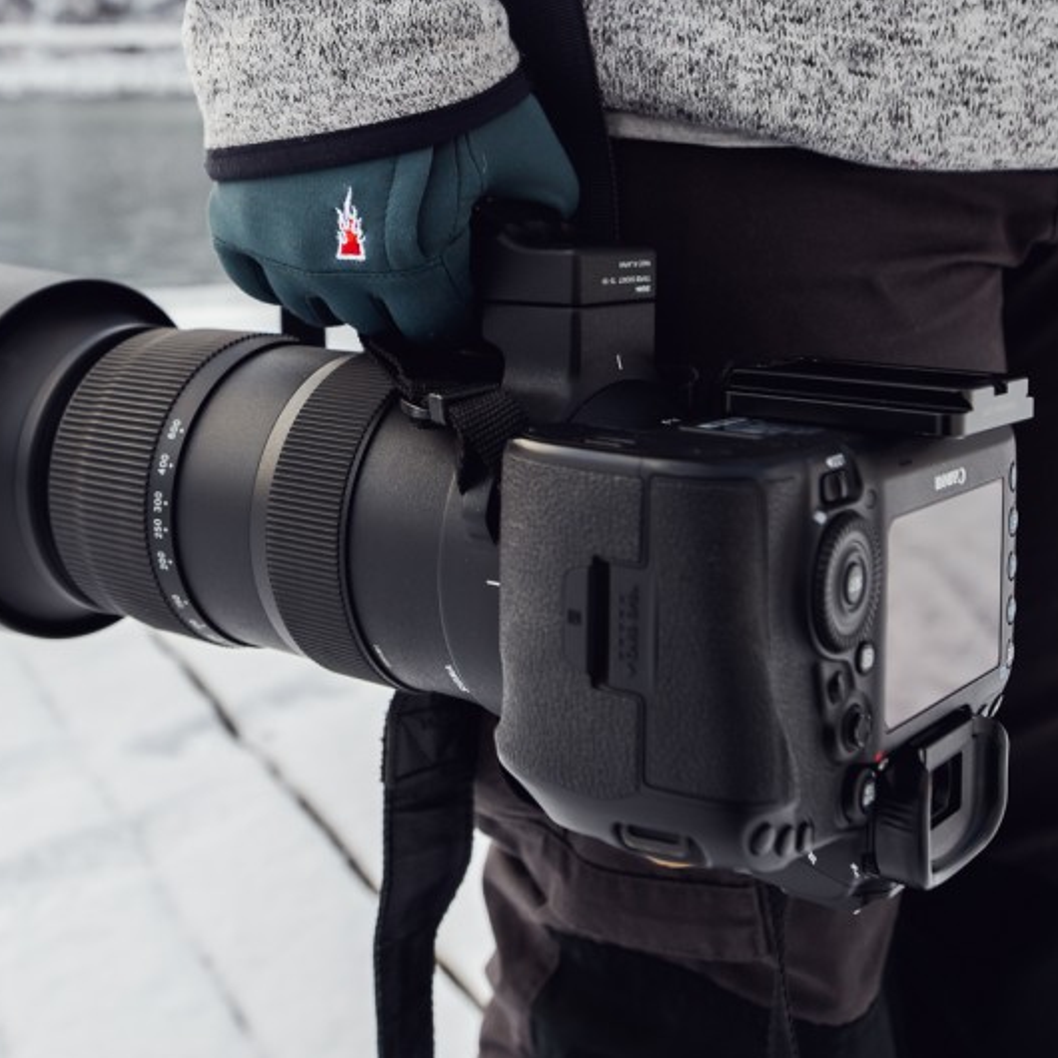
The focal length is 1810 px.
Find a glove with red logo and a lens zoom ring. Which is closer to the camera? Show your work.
Glove with red logo: pixel (388, 228), depth ≈ 47.9 cm
Lens zoom ring: pixel (322, 518), depth ≈ 53.7 cm
Compare the depths: 47.9 < 53.7
Closer to the camera: glove with red logo
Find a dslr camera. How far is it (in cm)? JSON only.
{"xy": [416, 565], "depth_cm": 51.3}
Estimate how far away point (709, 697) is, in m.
0.411
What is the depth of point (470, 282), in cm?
50.0
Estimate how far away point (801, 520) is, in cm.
40.9
